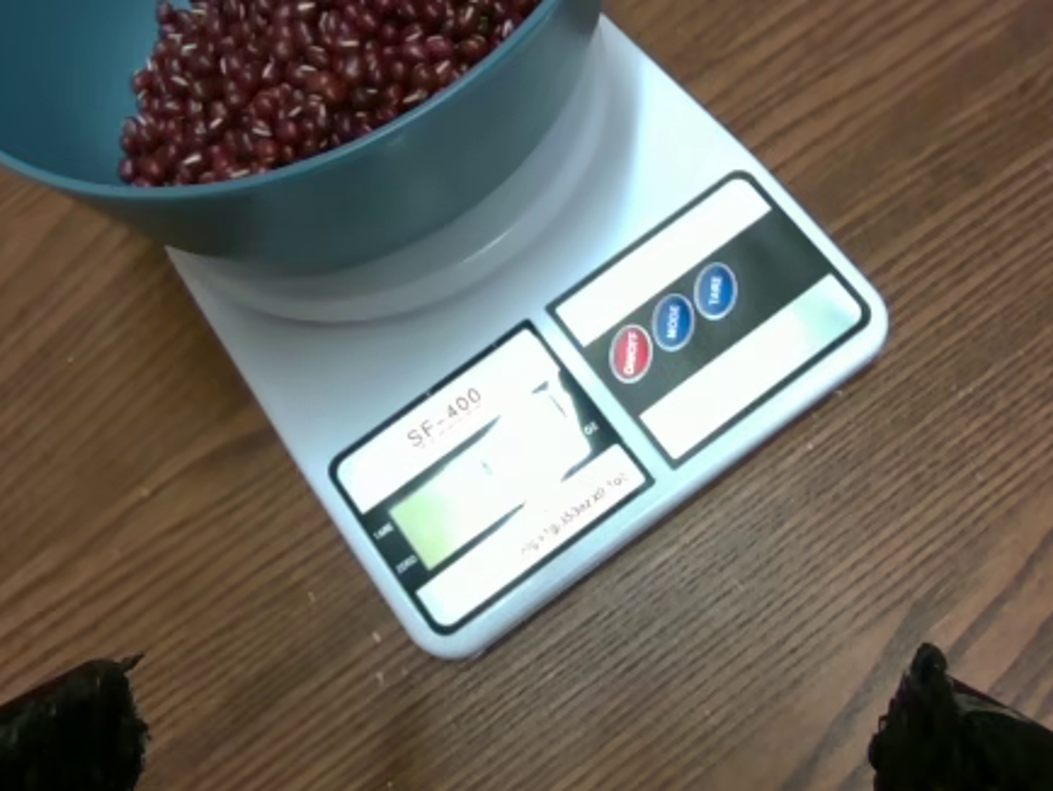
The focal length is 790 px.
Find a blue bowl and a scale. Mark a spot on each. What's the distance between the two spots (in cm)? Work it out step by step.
Blue bowl: pixel (23, 54), depth ~ 19.9 cm
Scale: pixel (513, 379), depth ~ 21.1 cm
Offset in the image plane ~ 14.9 cm
Depth offset = 21.1 - 19.9 = 1.2 cm
Total distance = sqrt(offset in the image plane**2 + depth offset**2) = sqrt(14.9**2 + 1.2**2) = 14.9 cm
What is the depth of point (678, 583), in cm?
20.7
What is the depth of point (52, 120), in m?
0.20
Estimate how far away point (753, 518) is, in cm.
20.9
